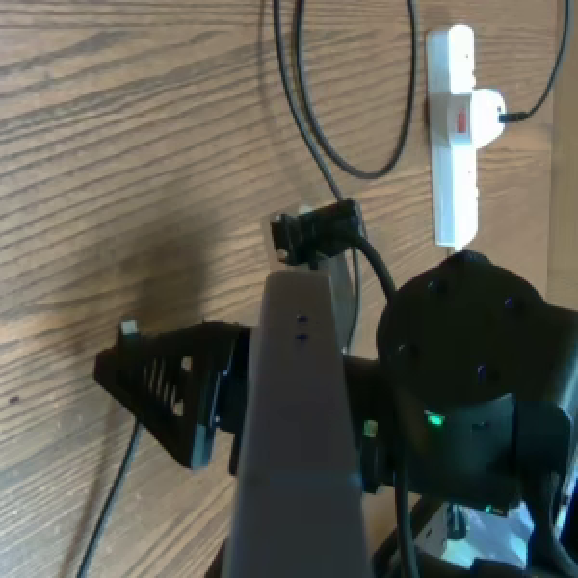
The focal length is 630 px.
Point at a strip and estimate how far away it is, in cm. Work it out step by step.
Location: (453, 116)
Opposite edges: (430, 139), (500, 135)
Apparent size = √((500 − 430)² + (139 − 135)²) = 70 px
Real size ≈ 6.4 cm
Depth = focal length × real size ÷ apparent size = 630 × 6.4 ÷ 70 = 57.6 cm
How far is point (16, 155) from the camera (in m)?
0.286
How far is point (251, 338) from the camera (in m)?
0.265
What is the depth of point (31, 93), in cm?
28.7
